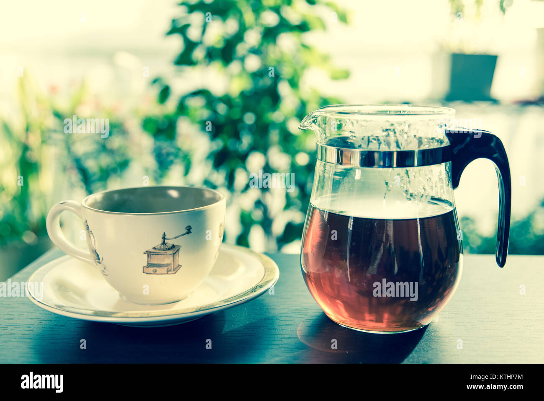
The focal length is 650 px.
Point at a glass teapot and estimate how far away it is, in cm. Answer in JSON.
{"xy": [391, 212], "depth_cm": 37.5}
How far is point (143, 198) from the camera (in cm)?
46.3
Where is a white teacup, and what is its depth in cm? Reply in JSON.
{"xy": [148, 239], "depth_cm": 39.2}
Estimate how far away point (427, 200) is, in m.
0.385
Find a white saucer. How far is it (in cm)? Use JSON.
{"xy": [112, 306], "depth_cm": 41.7}
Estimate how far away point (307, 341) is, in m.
0.386
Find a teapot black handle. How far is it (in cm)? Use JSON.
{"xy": [495, 154], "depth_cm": 39.0}
